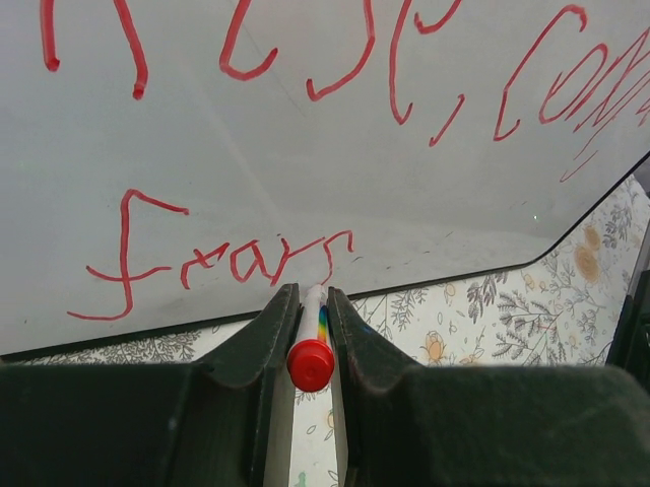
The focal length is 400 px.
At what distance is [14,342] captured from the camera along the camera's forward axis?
0.507 feet

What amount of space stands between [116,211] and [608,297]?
452mm

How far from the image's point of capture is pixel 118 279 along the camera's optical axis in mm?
152

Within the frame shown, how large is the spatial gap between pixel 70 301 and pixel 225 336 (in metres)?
0.073

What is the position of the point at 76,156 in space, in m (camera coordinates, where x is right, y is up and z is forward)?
(-0.068, 0.026, 0.111)

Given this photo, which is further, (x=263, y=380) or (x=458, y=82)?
(x=458, y=82)

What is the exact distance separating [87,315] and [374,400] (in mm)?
152

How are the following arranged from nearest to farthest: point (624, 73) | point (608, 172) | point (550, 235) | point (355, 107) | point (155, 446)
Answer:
point (155, 446), point (355, 107), point (624, 73), point (608, 172), point (550, 235)

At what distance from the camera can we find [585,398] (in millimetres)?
32

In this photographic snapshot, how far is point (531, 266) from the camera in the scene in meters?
0.346

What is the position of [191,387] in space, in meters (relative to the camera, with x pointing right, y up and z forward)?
(-0.010, -0.012, 0.033)

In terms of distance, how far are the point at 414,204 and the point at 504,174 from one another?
0.056 m

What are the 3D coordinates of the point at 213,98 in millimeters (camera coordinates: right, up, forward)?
(-30, 43, 115)

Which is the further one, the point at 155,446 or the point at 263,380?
the point at 263,380

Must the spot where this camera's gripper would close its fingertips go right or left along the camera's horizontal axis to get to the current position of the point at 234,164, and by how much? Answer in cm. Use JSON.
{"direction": "left", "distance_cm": 2.7}

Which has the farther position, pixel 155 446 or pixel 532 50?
pixel 532 50

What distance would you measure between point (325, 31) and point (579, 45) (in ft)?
0.380

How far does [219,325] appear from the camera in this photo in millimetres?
194

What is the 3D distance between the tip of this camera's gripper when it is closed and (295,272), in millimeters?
47

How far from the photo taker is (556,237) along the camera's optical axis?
0.320 meters

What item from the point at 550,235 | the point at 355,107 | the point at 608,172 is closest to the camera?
the point at 355,107

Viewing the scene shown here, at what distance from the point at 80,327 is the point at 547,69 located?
220 mm

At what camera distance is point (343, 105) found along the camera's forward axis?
13.3 cm

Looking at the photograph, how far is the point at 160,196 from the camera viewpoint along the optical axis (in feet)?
0.435

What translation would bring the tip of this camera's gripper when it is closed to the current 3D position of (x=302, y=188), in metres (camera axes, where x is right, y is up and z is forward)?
(-0.004, 0.041, 0.006)

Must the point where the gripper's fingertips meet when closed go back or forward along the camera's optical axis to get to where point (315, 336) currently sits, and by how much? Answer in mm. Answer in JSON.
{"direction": "back", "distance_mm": 52}

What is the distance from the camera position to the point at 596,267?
0.404m
